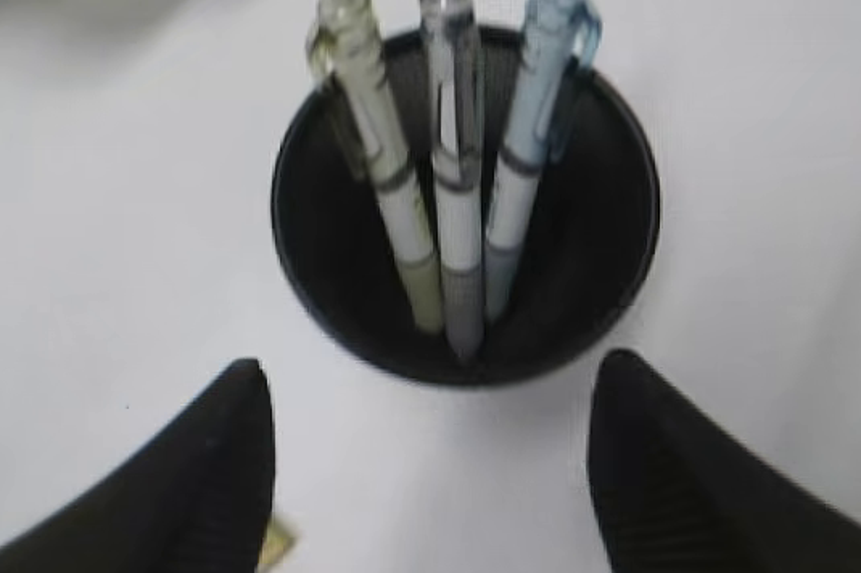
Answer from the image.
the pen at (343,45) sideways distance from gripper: Left 0.016 m.
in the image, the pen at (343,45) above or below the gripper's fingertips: Above.
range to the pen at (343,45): 0.148 m.
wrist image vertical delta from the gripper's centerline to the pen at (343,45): Up 0.047 m.
